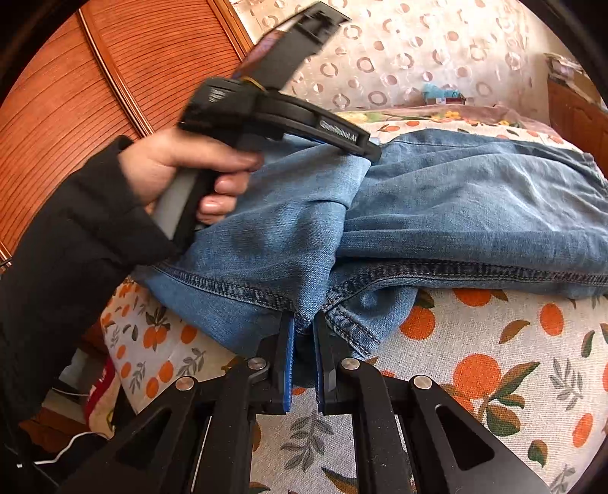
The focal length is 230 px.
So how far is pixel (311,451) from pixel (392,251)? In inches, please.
Measured in 3D, the distance from pixel (311,451) to pixel (392,251) is 4.7in.

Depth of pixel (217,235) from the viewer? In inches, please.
Pixel (217,235) sits 5.9in from the camera.

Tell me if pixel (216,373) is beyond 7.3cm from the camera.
yes

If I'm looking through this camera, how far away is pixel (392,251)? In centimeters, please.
Pixel (392,251) lies at roughly 11.8cm from the camera.

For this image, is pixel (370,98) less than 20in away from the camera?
no

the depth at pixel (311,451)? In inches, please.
The z-distance from the camera to pixel (311,451) is 3.8in.

